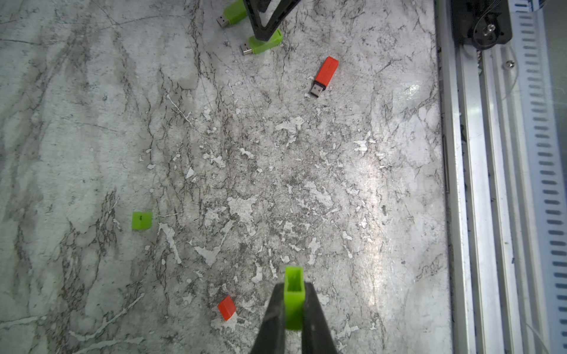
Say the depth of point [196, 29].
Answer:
10.3 in
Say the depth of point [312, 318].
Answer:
2.7 in
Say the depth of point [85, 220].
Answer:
8.6 in
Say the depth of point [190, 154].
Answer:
9.2 in
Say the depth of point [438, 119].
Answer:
9.6 in
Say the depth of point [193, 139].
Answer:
9.3 in
